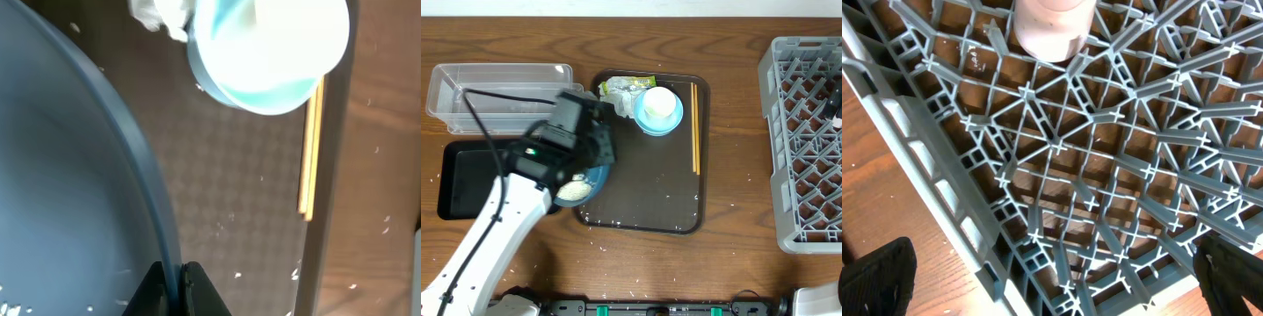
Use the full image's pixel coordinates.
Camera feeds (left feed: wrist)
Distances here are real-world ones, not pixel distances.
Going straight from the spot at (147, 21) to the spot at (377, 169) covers 29.4 cm.
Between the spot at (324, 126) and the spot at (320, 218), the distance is 9.3 cm.
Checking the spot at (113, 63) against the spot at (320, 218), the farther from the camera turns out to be the spot at (320, 218).
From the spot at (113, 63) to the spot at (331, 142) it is 23.3 cm.
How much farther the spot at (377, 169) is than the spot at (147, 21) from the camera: 12.9 cm.
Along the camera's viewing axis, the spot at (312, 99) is 34.4 cm out.
